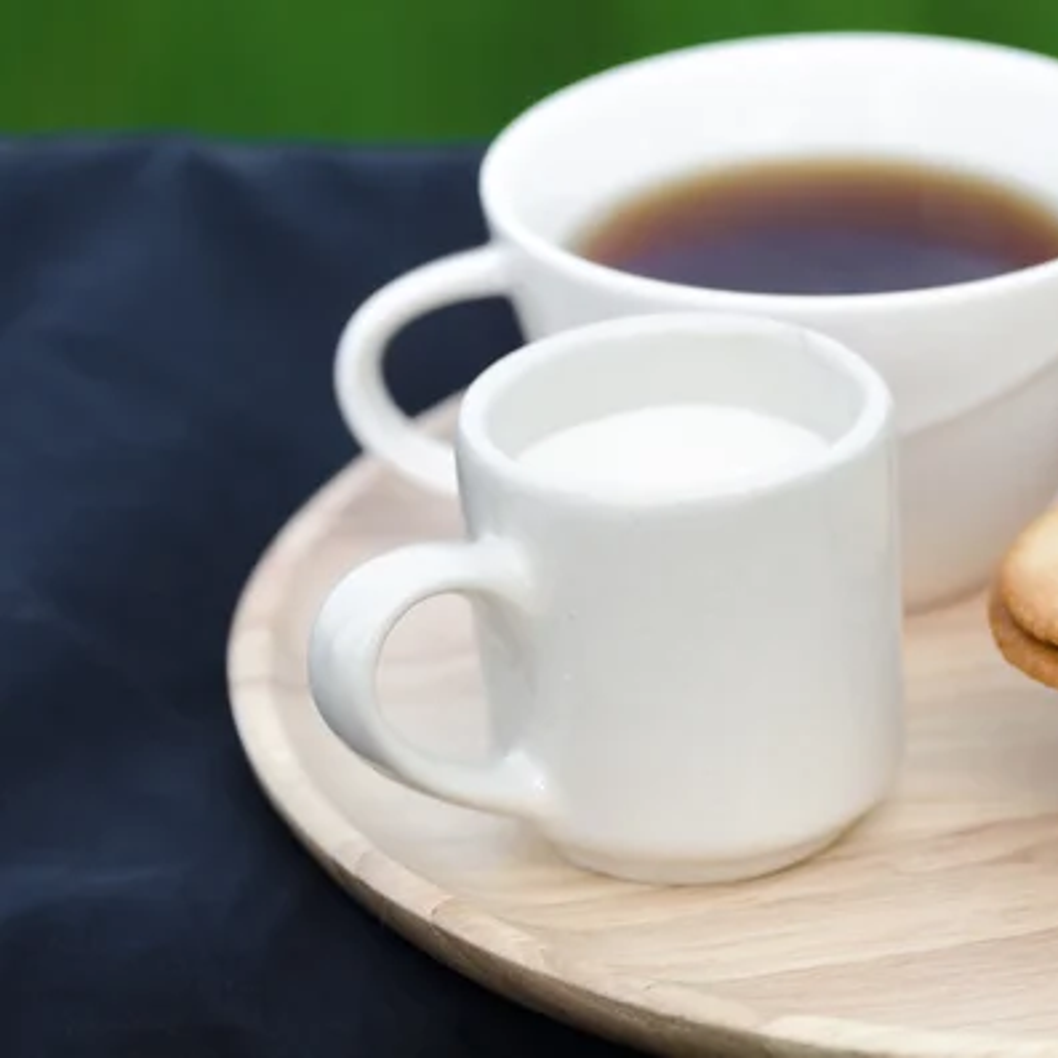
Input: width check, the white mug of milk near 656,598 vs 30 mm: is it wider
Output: yes
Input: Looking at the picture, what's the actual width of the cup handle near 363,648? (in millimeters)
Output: roughly 25 mm
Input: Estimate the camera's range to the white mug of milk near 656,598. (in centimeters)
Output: Maybe 41.7 cm.
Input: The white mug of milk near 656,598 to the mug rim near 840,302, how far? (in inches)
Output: Somewhere around 2.2 in.
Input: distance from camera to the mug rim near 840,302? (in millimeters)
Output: It's roughly 458 mm from the lens.
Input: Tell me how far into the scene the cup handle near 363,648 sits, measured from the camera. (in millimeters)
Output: 416 mm, roughly.
